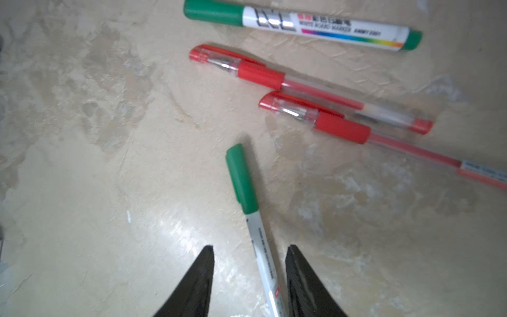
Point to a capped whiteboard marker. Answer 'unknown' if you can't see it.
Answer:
(315, 26)
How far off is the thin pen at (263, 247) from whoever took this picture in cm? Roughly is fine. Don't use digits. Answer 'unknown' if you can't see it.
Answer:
Twelve centimetres.
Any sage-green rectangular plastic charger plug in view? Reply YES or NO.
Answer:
NO.
